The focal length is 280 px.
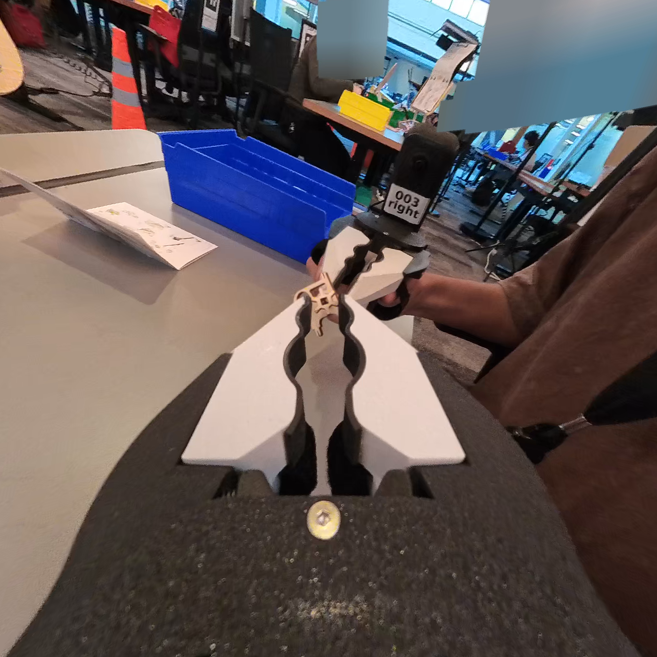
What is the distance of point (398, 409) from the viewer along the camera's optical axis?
0.249ft

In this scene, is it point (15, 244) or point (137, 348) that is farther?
point (15, 244)

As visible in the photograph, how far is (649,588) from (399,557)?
228 mm

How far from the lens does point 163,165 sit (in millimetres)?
575

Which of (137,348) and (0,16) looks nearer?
(137,348)

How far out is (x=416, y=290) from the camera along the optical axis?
0.350m

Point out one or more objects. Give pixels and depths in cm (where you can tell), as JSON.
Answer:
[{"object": "folded instruction leaflet", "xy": [142, 227]}, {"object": "blue bin", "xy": [256, 199], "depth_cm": 42.6}]

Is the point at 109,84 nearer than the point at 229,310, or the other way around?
the point at 229,310

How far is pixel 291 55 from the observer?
6.605 feet

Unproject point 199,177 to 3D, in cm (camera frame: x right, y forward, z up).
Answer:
(-20.2, 43.2, 23.6)

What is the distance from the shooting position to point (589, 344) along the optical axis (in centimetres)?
23.1

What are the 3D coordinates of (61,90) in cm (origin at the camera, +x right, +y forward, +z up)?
(-235.0, 242.2, 208.8)

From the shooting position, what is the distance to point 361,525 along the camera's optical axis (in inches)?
1.93

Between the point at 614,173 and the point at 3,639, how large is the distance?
84.0 cm

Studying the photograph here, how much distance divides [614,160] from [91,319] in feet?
9.047

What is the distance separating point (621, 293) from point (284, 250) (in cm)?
41.4

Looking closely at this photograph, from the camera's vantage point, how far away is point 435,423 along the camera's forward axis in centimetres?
7.2

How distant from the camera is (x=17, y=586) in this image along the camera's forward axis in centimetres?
14.8
